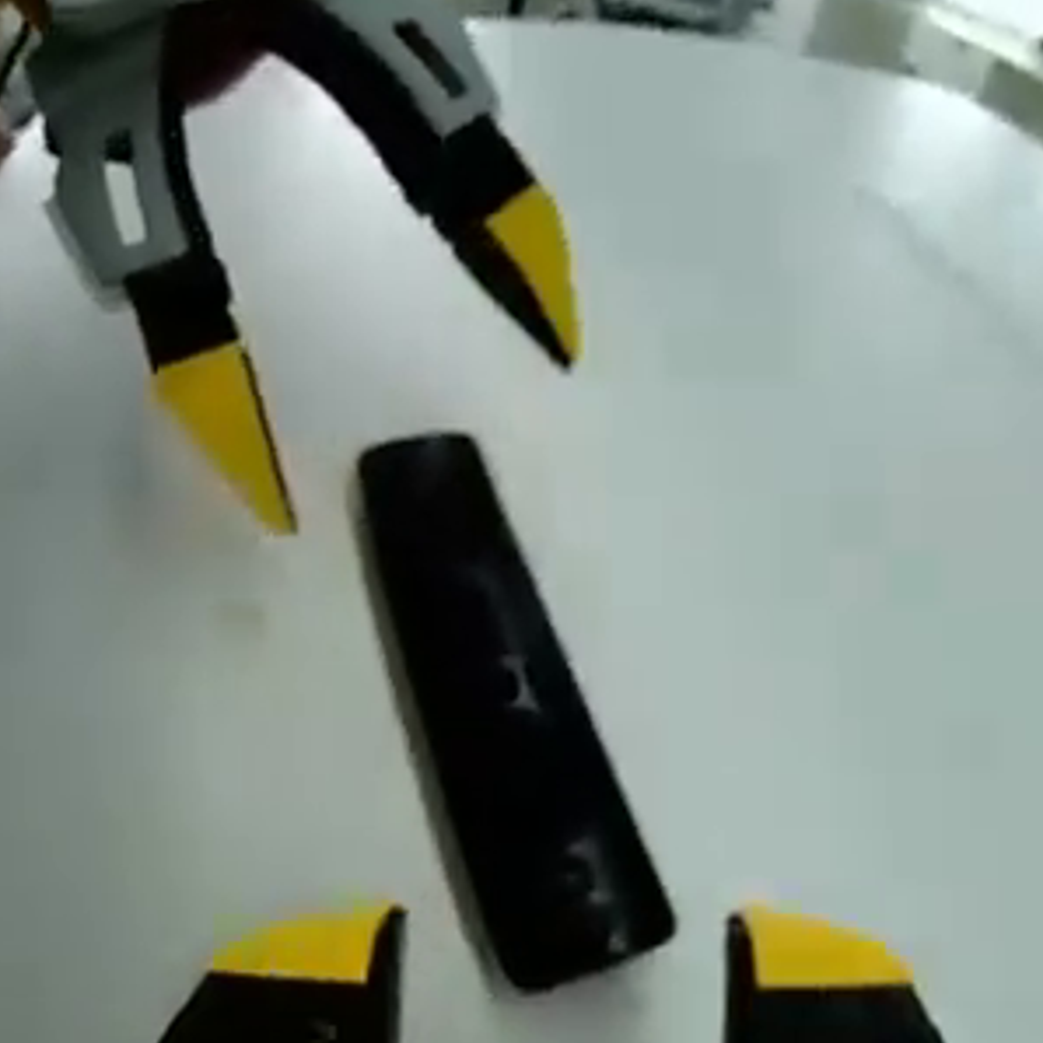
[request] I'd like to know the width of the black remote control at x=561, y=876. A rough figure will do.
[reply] 4 centimetres
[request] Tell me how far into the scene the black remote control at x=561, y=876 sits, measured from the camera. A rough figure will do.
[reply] 15 centimetres
